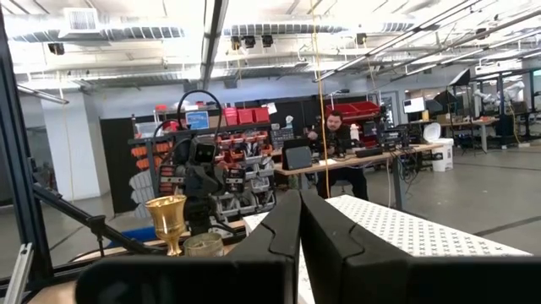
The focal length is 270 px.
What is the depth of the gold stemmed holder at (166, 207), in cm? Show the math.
Real size ≈ 2.4 cm
Edge pixels: (154, 225), (185, 225)
Size in pixels = 185 - 154 = 31 px
Depth = focal length * real size / size in pixels = 270 * 2.4 / 31 = 20.9 cm
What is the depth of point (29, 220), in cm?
60.0
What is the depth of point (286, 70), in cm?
495.0
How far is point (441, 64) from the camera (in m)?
5.136
